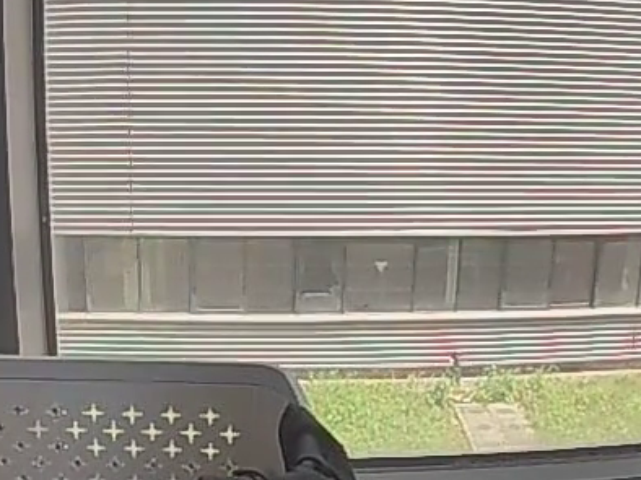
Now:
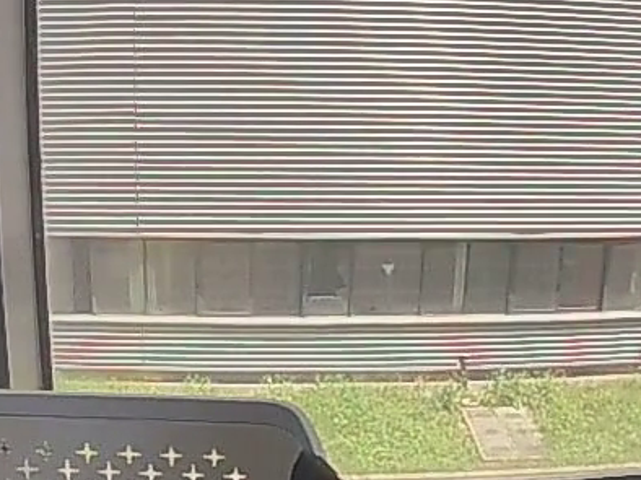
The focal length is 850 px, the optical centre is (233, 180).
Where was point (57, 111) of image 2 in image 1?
[62, 103]
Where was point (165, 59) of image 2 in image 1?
[164, 53]
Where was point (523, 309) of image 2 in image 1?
[499, 287]
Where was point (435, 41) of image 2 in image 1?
[415, 36]
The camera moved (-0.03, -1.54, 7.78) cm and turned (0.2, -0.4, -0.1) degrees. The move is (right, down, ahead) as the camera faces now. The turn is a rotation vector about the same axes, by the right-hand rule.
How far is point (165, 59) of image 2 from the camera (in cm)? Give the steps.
Same point in image 1: (164, 53)
Lens distortion: small
Without the rotation = (164, 53) rotated by (-0.2, 0.4, 0.1) degrees = (170, 56)
Disparity in x = 170 - 165 = 5 px, too small to triangulate
Depth ≈ 102.0 cm
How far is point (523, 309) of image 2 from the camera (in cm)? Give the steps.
Same point in image 1: (499, 287)
Lens distortion: too large to triangulate
Depth ≈ 110.8 cm
